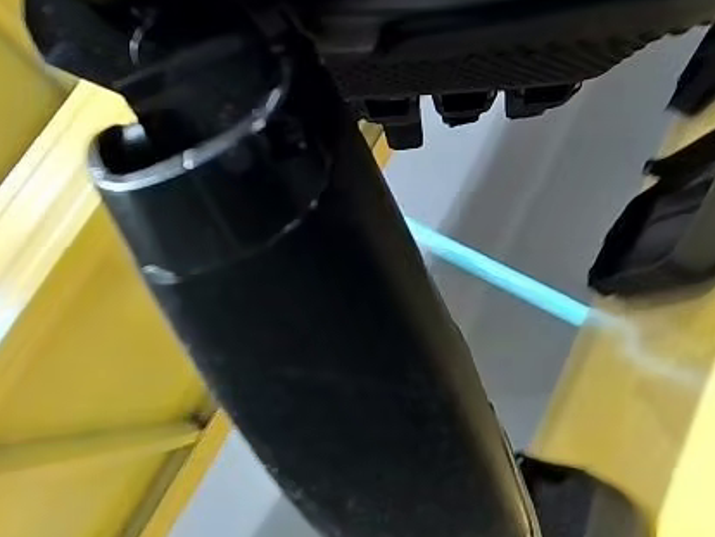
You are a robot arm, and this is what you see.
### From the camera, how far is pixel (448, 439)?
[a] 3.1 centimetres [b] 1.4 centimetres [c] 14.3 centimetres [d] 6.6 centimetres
[d] 6.6 centimetres

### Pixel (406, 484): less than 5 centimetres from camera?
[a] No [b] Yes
[a] No

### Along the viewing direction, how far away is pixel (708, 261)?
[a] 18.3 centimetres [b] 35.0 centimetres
[b] 35.0 centimetres

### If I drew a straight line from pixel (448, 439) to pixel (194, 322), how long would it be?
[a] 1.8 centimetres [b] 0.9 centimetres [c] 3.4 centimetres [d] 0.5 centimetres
[c] 3.4 centimetres

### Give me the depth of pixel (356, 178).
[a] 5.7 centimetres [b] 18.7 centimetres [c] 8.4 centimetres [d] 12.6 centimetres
[a] 5.7 centimetres

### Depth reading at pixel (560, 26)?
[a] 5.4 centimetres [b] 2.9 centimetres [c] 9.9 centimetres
[a] 5.4 centimetres

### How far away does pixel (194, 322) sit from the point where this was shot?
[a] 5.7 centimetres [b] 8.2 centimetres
[a] 5.7 centimetres

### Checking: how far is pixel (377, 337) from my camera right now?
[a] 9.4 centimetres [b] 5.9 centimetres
[b] 5.9 centimetres

